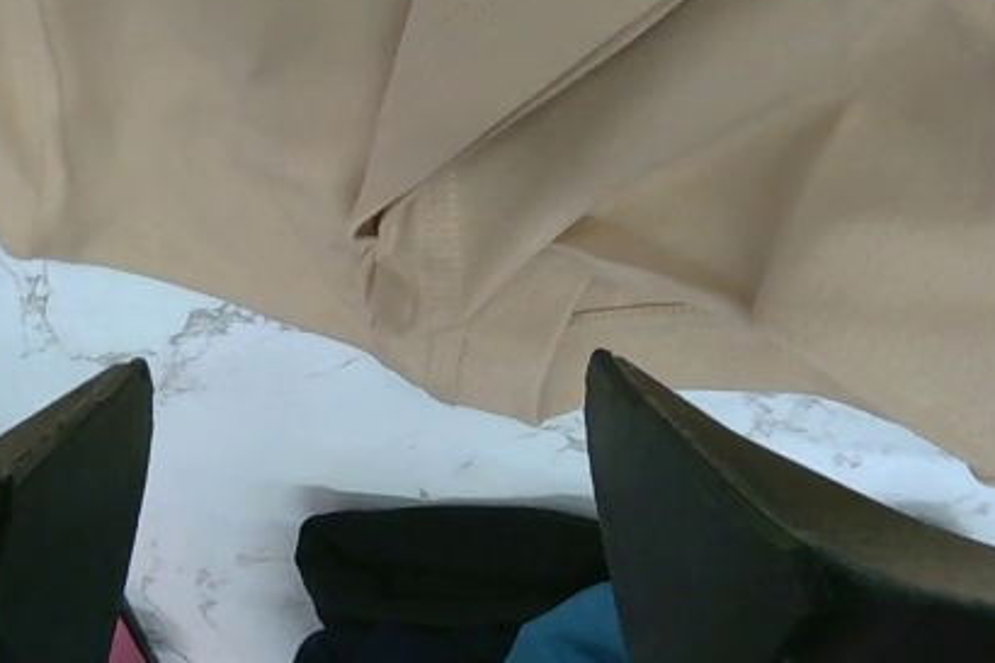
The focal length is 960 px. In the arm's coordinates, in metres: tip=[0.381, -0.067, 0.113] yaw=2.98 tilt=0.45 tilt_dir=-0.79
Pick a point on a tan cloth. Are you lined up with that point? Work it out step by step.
Tan cloth: at (484, 25)
Where the gripper would land: (511, 126)
Offset right in the picture: about -0.006 m
Offset up in the picture: about 0.026 m
Picture right, in the arm's axes = (cos(yaw), sin(yaw)) = (cos(2.98), sin(2.98)) = (-0.987, 0.161)
Picture up, in the arm's axes = (-sin(yaw), cos(yaw)) = (-0.161, -0.987)
Move = offset right * picture right + offset up * picture up = -0.006 * (-0.987, 0.161) + 0.026 * (-0.161, -0.987) = (0.002, -0.027) m
Target = tip + move = (0.381, -0.067) + (0.002, -0.027) = (0.383, -0.094) m
Length of the move = sqrt(0.002^2 + (-0.027)^2) = 0.027 m
Lined up (within 0.02 m)? 0.027 >= 0.02, so no
